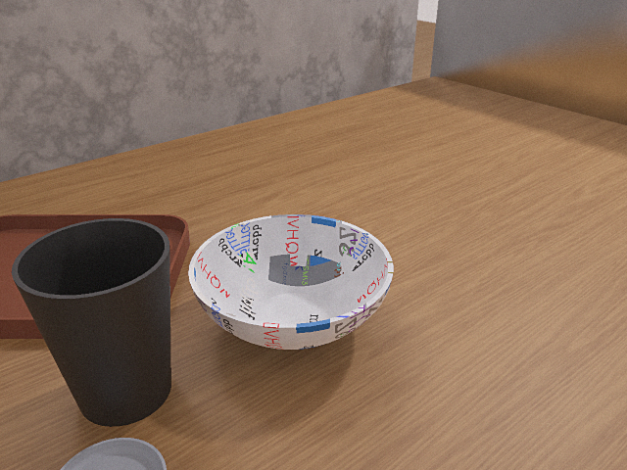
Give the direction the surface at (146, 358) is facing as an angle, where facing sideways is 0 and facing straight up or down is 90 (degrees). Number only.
7
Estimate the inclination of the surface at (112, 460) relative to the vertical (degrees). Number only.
89
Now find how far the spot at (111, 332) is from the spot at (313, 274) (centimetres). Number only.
21
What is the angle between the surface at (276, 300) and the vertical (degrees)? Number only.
88
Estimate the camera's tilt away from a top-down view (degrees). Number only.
60
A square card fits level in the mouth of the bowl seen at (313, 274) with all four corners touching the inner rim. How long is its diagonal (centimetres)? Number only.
15
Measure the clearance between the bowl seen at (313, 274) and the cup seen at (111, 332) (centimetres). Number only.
2
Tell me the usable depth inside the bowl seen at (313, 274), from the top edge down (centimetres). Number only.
5
